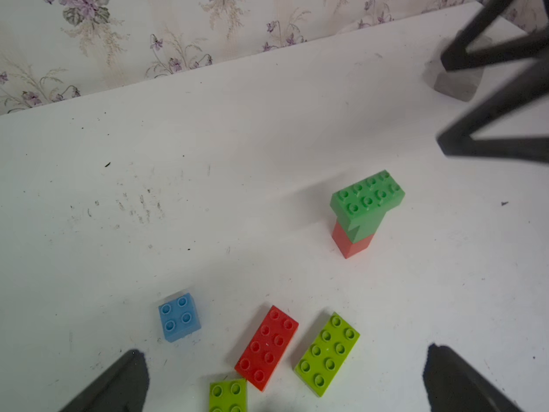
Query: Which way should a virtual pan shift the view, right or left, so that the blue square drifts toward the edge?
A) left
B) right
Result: B)
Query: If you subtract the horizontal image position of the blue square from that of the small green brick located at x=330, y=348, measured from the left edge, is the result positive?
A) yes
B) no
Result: A)
